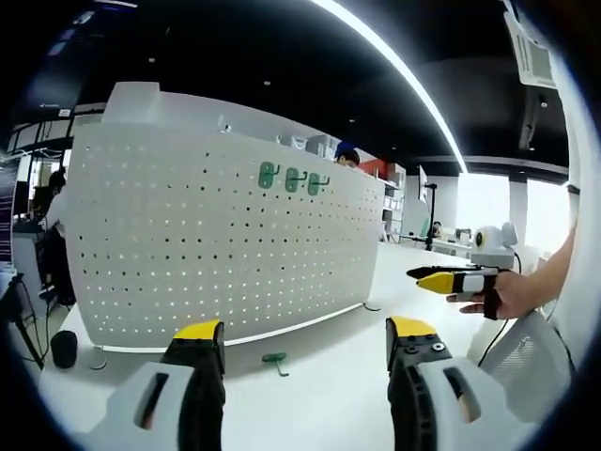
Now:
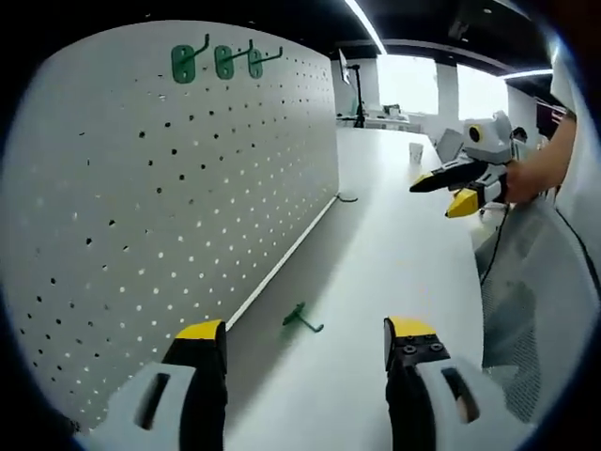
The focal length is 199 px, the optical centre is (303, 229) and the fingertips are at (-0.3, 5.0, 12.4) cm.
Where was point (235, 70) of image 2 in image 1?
[297, 188]
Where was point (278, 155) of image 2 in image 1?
[315, 253]
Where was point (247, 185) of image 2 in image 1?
[284, 264]
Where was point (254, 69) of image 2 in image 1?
[312, 188]
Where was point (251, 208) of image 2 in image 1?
[281, 279]
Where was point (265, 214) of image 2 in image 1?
[290, 288]
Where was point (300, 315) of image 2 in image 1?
[277, 362]
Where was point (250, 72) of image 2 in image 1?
[308, 190]
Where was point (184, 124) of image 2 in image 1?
[257, 212]
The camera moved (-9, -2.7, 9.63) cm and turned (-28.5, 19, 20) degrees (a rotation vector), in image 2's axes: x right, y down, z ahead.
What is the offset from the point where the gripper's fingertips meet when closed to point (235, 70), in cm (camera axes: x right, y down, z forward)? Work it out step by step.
In image 1: (297, 188)
Lens distortion: too large to triangulate
Estimated depth ≈ 15.9 cm
Right of the camera ≈ -7.5 cm
Down from the camera ≈ -17.6 cm
From the fingertips = (right, down, depth) - fingertips = (-7.5, -17.6, 15.9) - (-0.3, 5.0, 12.4) = (-7.2, -22.6, 3.5) cm
Would the fingertips close on that exact spot? no
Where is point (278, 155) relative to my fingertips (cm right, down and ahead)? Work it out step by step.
In image 1: (315, 253)
Lens distortion: small
Without the rotation = (315, 253) rotated by (28.5, -19, -20) degrees = (236, 157)
Shift in x = 236 - 278 = -42 px
Pixels from centre = 236 - 303 = -67 px
Depth = (focal length * move right - pixels from centre * move ahead) / shift = (199 * (-9) - (-67) * 9.63) / (-42) = (-1791 - (-645.21)) / (-42) = -1145.79 / (-42) = 27.3 cm
Right of the camera ≈ -3.5 cm
Down from the camera ≈ -10.7 cm
From the fingertips = (right, down, depth) - fingertips = (-3.5, -10.7, 27.3) - (-0.3, 5.0, 12.4) = (-3.2, -15.7, 14.9) cm
Would the fingertips close on that exact spot? no
